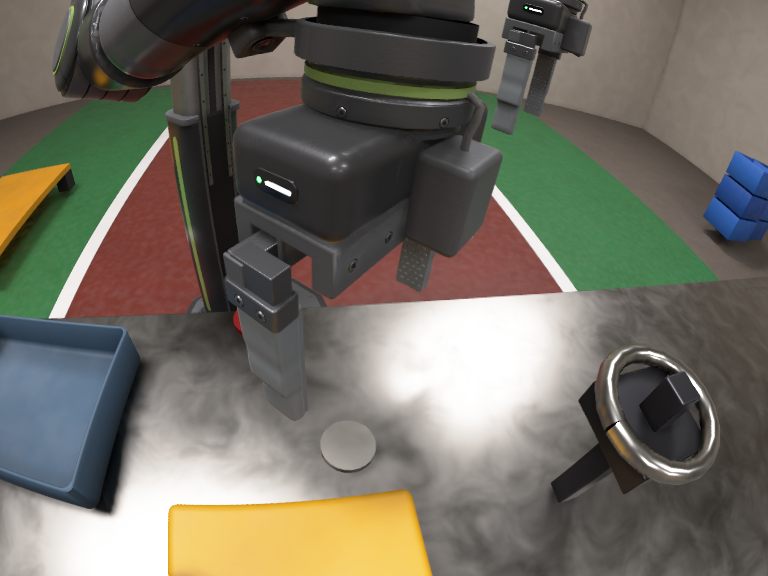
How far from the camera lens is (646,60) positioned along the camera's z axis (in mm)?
5095

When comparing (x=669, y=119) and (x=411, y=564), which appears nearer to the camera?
(x=411, y=564)

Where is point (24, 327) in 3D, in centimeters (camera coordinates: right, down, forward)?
(-42.4, 4.7, 32.1)

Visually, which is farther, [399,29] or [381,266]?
[381,266]

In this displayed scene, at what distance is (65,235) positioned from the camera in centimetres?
176.2

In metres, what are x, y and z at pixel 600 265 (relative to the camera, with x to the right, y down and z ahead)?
(1.327, -0.138, 2.143)

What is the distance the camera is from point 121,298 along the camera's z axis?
1492 millimetres

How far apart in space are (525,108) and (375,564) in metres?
0.471

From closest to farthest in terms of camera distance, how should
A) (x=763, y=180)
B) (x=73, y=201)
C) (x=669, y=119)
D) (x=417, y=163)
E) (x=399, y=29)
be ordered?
(x=399, y=29)
(x=417, y=163)
(x=73, y=201)
(x=763, y=180)
(x=669, y=119)

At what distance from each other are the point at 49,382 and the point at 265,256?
1.318 feet

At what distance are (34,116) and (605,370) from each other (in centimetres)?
647.1

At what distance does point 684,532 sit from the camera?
271mm

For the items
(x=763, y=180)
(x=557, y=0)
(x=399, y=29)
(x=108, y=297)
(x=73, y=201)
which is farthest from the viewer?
(x=763, y=180)

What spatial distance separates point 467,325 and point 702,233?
3899 mm

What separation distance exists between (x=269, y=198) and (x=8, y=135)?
19.232 ft

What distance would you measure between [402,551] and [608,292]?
51.1 centimetres

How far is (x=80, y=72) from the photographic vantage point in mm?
193

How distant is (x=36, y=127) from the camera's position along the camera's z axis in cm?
316.4

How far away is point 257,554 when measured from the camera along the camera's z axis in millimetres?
205

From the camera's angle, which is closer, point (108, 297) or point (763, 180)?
point (108, 297)

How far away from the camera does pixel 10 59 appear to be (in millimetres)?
3071

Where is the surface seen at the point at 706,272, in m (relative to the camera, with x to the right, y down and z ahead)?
(2.535, -0.122, 2.339)

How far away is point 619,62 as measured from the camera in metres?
5.113
